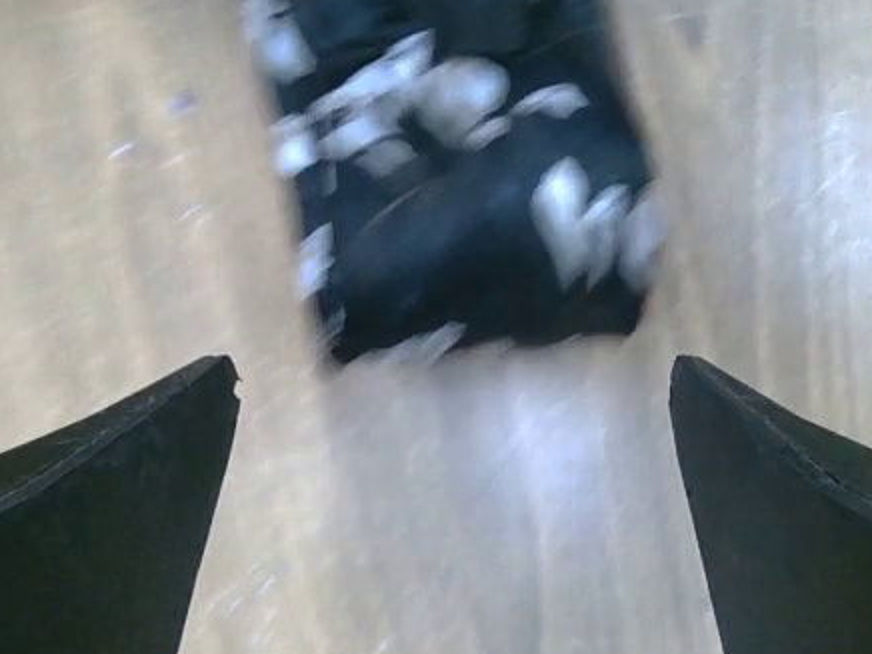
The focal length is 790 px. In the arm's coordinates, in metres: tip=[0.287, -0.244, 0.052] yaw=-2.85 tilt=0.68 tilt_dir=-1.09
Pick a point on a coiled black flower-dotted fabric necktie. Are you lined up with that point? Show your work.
Coiled black flower-dotted fabric necktie: at (385, 17)
Spot straight below the gripper: (479, 325)
Gap right in the image ~ -0.012 m
Gap up in the image ~ 0.066 m
Image right, in the arm's axes = (cos(yaw), sin(yaw)) = (cos(-2.85), sin(-2.85)) = (-0.958, -0.287)
Image up, in the arm's axes = (-sin(yaw), cos(yaw)) = (0.287, -0.958)
Move = gap right * image right + gap up * image up = -0.012 * (-0.958, -0.287) + 0.066 * (0.287, -0.958) = (0.030, -0.060) m
Target = tip + move = (0.287, -0.244) + (0.030, -0.060) = (0.317, -0.304) m
Length of the move = sqrt(0.030**2 + (-0.060)**2) = 0.067 m
Lined up (within 0.02 m)? 0.067 >= 0.02, so no
